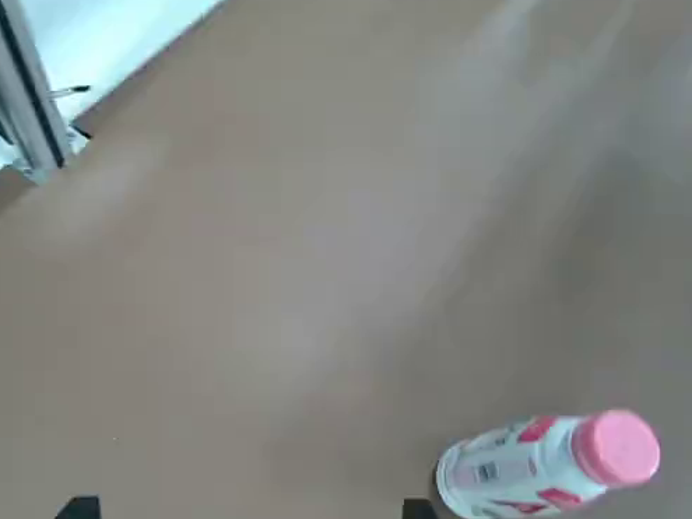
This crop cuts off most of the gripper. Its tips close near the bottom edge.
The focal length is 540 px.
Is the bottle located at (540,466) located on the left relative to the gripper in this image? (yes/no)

No.

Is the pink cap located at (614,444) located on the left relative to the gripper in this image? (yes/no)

No.

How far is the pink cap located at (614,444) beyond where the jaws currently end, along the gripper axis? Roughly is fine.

The pink cap located at (614,444): 14 cm.

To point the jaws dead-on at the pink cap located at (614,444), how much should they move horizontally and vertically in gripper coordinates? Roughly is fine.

It's 19 cm to the right and 3 cm down in the gripper's frame.

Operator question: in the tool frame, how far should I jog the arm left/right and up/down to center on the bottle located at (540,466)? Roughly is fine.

Aligning the claw with the bottle located at (540,466) in the gripper frame takes 16 cm to the right and 5 cm down.

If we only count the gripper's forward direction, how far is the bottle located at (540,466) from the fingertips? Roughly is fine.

17 cm ahead.

